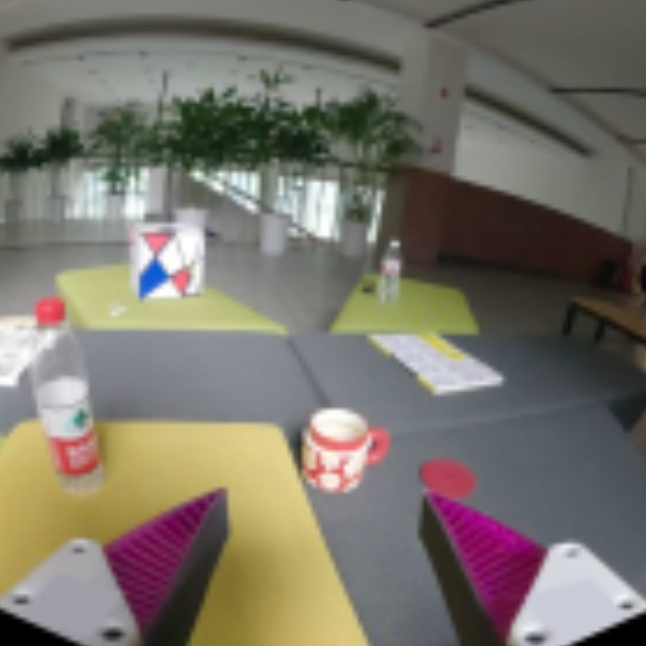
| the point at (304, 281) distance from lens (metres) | 3.40 |
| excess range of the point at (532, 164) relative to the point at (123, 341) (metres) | 7.57 |
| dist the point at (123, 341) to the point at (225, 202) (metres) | 5.16 |
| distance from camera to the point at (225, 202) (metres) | 5.63 |
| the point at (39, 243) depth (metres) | 3.92 |
